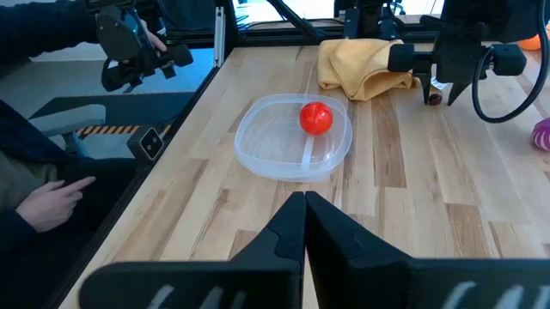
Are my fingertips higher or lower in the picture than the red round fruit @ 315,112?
lower
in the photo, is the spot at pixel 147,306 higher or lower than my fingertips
lower
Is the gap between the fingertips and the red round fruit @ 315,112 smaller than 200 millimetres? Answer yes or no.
no
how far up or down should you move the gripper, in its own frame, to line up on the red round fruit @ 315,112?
41 millimetres down
